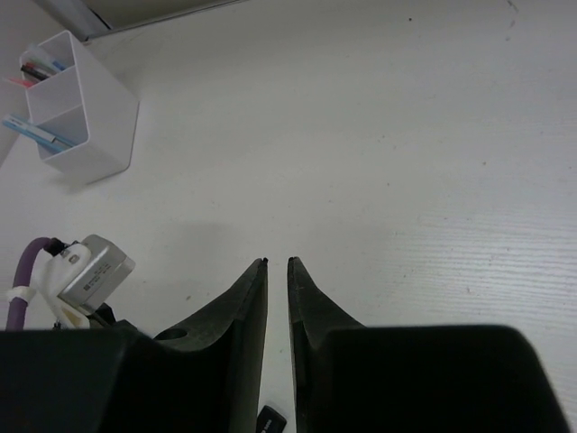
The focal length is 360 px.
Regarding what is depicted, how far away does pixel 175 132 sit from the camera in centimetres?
51.3

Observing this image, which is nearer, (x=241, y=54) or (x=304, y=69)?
(x=304, y=69)

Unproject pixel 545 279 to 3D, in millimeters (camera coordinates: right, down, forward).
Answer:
(196, 46, 271)

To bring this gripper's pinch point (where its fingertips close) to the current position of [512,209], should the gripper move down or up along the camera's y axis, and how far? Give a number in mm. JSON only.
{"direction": "up", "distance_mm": 27}

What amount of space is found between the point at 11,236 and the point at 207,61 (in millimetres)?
419

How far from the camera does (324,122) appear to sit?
1.363ft

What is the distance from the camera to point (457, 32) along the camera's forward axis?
39.7 centimetres

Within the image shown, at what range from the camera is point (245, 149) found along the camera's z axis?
44.5 cm

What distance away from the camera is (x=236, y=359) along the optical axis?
73 mm

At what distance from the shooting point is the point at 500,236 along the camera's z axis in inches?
11.60

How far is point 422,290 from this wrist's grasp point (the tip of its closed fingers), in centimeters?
19.6

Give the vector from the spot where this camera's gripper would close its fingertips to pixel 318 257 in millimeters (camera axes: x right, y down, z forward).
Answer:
(33, 18, 200)

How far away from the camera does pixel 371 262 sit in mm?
327

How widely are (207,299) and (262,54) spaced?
351 millimetres

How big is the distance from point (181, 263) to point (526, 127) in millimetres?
377

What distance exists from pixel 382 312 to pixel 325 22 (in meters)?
0.399

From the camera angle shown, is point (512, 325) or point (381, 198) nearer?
point (512, 325)

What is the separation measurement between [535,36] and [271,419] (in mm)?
445

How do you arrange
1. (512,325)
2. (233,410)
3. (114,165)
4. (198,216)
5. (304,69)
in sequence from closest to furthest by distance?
(233,410), (512,325), (198,216), (304,69), (114,165)

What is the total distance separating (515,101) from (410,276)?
19.9cm

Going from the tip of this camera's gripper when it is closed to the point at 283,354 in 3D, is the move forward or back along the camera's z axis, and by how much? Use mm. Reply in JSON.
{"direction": "forward", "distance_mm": 173}

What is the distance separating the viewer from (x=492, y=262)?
0.289 metres

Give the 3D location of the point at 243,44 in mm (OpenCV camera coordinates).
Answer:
(-71, -265, 538)

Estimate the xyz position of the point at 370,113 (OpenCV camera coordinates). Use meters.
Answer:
(0.090, -0.118, 0.395)

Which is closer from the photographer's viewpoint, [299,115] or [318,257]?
[318,257]

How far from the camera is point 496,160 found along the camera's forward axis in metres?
0.322

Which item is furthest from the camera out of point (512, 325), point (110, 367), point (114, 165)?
point (114, 165)
